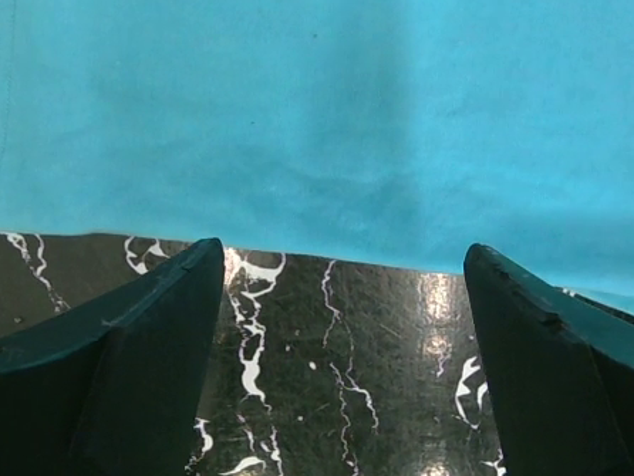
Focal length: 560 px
Left of the end effector or right of it, where's the turquoise t-shirt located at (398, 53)?
A: left
B: right
B
how far forward along the approach axis is the turquoise t-shirt relative to the finger tips
A: 72 millimeters
B: 116 millimeters
B
